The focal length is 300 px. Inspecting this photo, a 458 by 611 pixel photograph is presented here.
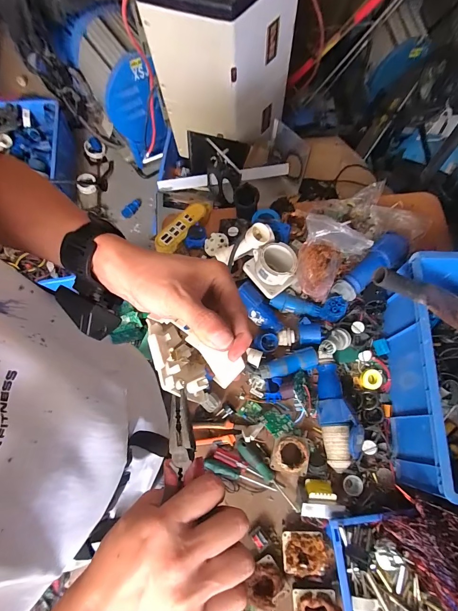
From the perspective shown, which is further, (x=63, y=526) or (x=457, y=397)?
(x=457, y=397)

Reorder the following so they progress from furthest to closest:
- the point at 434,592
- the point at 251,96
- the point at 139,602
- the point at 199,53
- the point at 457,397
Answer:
the point at 251,96, the point at 199,53, the point at 457,397, the point at 434,592, the point at 139,602

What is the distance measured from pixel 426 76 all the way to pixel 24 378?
1730 millimetres

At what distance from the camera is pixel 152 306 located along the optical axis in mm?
244

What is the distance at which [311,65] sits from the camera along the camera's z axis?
4.824 feet

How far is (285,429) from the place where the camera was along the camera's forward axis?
645mm

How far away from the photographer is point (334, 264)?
2.266 feet

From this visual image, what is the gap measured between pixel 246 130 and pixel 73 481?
52.16 inches

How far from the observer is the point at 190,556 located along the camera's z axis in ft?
0.55

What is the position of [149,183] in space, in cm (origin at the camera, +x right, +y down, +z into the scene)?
(-45.1, -66.6, 190.0)

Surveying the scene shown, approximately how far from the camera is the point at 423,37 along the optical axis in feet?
5.20

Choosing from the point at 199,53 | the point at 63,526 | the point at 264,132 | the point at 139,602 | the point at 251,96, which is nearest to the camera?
the point at 139,602

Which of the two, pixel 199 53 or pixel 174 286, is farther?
pixel 199 53

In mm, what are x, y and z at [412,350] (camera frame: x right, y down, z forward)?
(428, 113, 690)

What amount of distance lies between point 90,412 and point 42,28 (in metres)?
1.64

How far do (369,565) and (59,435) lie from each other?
606mm

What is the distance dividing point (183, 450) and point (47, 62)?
1.87 m

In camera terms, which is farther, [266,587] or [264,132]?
[264,132]

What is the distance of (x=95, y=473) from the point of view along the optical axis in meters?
0.34

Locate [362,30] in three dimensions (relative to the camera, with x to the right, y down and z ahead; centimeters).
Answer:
(50.8, -100.6, 132.4)

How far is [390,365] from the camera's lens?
712 millimetres

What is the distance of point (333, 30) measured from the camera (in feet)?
4.56

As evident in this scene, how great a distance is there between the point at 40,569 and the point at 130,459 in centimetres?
16.5
